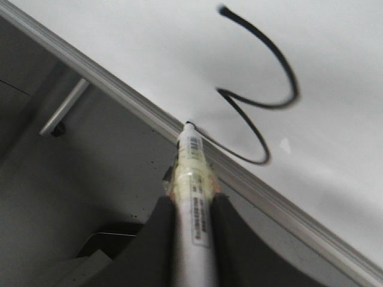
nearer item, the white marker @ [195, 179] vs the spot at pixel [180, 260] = spot at pixel [180, 260]
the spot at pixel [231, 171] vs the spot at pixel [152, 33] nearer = spot at pixel [152, 33]
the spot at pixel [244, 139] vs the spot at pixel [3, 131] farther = spot at pixel [3, 131]
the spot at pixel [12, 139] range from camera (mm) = 1137
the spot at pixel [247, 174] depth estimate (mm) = 180
